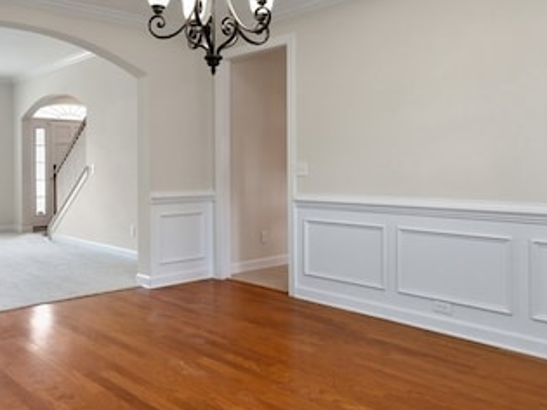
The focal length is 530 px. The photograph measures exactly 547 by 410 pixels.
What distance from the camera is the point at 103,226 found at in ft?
24.5

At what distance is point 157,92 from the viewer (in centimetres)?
534

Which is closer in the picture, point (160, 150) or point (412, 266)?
point (412, 266)

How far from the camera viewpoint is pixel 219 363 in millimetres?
3404

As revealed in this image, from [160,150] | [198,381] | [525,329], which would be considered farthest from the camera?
[160,150]

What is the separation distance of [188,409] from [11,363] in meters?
1.27

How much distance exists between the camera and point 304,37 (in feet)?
16.0

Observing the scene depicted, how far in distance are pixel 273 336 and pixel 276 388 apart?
2.95 feet

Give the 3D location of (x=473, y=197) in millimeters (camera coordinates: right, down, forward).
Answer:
(1382, -76, 3987)

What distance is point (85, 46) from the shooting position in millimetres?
4804

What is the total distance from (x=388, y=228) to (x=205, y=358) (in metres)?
1.83

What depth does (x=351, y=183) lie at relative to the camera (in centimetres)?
468

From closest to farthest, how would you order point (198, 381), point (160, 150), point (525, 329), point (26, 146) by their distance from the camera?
point (198, 381) < point (525, 329) < point (160, 150) < point (26, 146)

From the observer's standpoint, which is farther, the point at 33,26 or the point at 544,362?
the point at 33,26

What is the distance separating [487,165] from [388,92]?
3.14 ft

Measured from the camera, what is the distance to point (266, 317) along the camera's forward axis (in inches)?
176

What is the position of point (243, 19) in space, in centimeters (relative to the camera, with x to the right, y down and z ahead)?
(-30, -185, 516)

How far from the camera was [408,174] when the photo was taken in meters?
4.30

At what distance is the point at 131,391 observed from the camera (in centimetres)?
296

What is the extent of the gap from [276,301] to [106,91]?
4105mm

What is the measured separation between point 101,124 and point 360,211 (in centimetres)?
442

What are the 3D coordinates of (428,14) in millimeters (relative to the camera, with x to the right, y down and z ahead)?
(1159, -1456, 4094)

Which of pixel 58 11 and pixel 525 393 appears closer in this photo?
pixel 525 393
